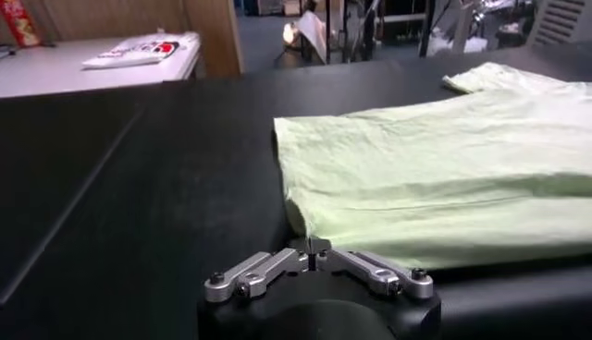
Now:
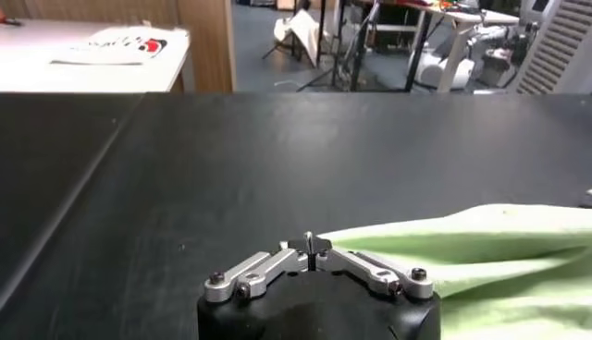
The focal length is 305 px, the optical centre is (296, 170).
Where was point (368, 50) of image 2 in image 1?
[378, 43]
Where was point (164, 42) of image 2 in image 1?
[176, 44]
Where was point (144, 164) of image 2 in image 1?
[164, 131]
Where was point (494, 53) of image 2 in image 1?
[508, 28]
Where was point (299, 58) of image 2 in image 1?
[309, 58]
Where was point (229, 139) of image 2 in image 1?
[236, 107]
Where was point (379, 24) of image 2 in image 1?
[386, 16]
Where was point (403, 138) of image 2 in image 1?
[394, 92]
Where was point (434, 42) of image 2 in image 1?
[443, 26]
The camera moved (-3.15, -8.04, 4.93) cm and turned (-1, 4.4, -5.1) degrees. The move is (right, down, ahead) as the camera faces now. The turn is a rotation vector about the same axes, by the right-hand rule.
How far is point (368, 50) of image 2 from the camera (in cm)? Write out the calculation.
In image 1: (378, 43)
Lens distortion: small
With the camera's turn undone = (378, 43) rotated by (1, -4.4, 5.1) degrees = (365, 46)
Disparity in y = 46 - 50 = -4 px, too small to triangulate
Depth ≈ 369.9 cm
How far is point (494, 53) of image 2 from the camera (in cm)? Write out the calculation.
In image 1: (508, 28)
Lens distortion: small
With the camera's turn undone = (508, 28) rotated by (1, -4.4, 5.1) degrees = (488, 46)
Disparity in y = 46 - 53 = -7 px, too small to triangulate
Depth ≈ 290.7 cm
